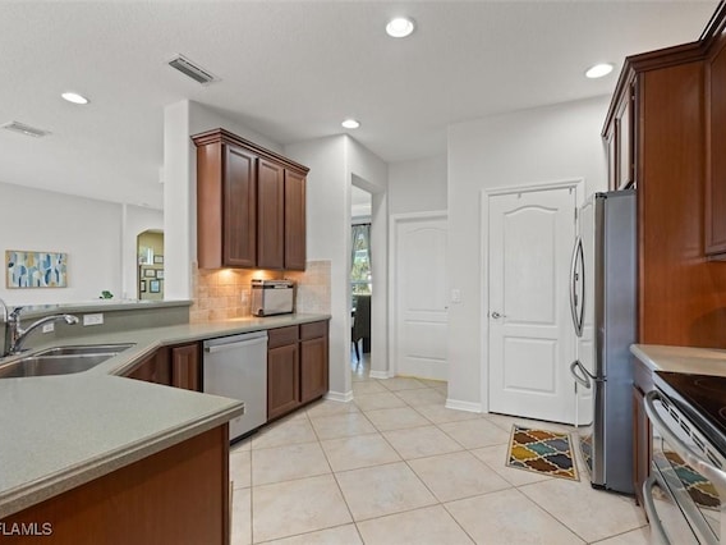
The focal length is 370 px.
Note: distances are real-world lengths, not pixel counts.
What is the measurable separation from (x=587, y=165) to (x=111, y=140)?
4.88m

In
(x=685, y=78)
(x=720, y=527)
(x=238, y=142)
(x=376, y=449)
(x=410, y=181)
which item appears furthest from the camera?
(x=410, y=181)

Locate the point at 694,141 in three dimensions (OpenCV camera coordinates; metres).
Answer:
(1.81, -0.72, 1.98)

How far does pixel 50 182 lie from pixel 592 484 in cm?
785

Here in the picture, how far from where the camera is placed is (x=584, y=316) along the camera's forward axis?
239 cm

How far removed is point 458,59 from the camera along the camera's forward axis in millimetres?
2579

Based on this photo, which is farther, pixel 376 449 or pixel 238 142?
pixel 238 142

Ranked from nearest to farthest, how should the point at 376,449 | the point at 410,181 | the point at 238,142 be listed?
the point at 376,449, the point at 238,142, the point at 410,181

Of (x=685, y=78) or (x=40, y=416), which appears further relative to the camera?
(x=685, y=78)

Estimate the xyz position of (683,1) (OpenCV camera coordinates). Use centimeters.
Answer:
(177, -149, 201)

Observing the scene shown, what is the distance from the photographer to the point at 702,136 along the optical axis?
1.97m

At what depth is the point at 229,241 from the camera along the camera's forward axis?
3254 millimetres

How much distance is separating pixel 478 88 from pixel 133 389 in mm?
3056

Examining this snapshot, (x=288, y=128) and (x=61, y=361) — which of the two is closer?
(x=61, y=361)

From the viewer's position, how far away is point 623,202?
2126 millimetres

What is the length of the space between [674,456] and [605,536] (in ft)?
2.63

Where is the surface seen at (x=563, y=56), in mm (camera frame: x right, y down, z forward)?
(1379, -1480, 2525)

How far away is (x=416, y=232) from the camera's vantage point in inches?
191

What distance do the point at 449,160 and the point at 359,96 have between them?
1.09 metres

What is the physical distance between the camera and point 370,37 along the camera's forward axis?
7.74 feet

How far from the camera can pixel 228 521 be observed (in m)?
1.14

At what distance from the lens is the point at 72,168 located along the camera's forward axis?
210 inches

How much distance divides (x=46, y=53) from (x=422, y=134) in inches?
122
